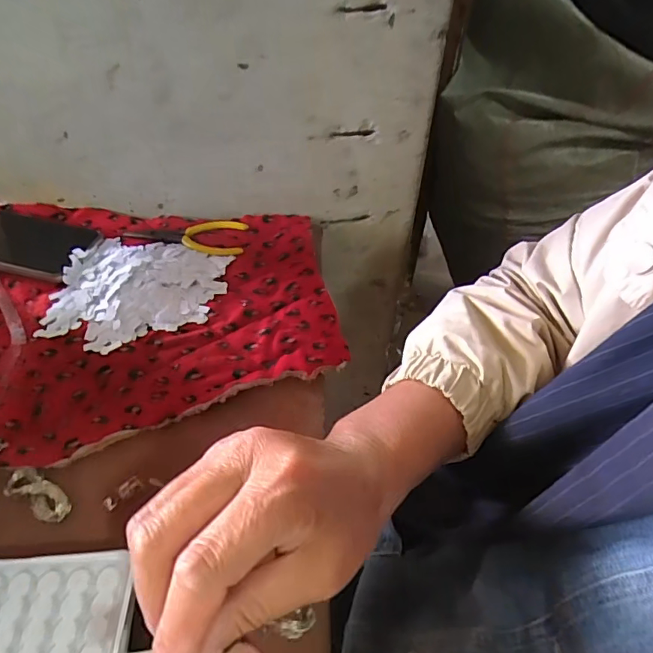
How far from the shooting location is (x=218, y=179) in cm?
49.6

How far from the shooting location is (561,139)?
69.9 centimetres

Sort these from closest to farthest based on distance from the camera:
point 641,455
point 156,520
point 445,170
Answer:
point 156,520
point 641,455
point 445,170

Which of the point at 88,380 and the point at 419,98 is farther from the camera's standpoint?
the point at 419,98

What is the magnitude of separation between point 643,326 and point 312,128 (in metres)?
0.341

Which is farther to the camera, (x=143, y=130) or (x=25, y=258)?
(x=25, y=258)

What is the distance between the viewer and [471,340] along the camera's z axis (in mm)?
314

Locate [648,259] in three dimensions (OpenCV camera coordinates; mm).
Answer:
(165, -35, 251)

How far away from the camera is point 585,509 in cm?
22.9

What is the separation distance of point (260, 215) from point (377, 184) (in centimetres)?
12.8

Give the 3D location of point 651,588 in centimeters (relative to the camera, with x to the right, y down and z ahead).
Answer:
(14.2, 11.4, 21.3)

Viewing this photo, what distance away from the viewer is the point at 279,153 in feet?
1.573

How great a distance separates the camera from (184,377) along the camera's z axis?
38.2cm

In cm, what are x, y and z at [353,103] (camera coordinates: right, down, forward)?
(2.4, -19.9, 43.5)

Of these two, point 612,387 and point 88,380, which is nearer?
point 612,387

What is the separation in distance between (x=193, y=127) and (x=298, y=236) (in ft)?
0.463

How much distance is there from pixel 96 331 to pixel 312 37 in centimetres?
30.0

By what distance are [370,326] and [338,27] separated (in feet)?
1.220

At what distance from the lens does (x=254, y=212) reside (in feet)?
1.712

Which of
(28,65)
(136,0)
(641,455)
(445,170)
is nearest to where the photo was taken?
(641,455)

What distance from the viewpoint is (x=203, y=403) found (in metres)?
0.368

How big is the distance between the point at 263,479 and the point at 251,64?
13.94 inches

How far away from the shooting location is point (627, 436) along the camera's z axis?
217 mm
